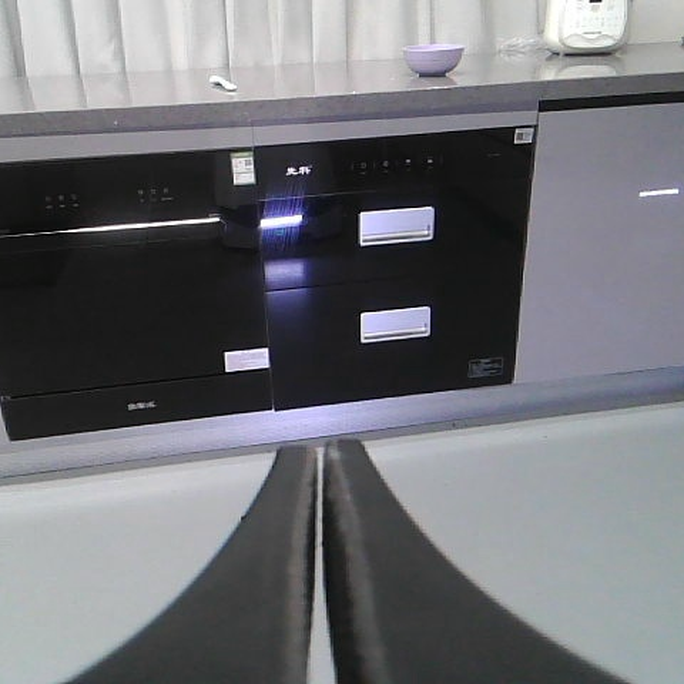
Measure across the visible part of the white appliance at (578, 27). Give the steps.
Real size: about 19.2 cm
Opposite edges: (545, 27), (627, 27)
Size in pixels = 627 - 545 = 82 px
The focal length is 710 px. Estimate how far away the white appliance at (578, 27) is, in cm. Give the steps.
Depth = focal length * real size / size in pixels = 710 * 19.2 / 82 = 166.2 cm
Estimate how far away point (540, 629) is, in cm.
118.6
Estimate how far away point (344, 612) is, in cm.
9.2
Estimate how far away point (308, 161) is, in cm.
141.2
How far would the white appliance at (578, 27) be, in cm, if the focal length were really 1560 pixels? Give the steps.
Depth = focal length * real size / size in pixels = 1560 * 19.2 / 82 = 365.3 cm
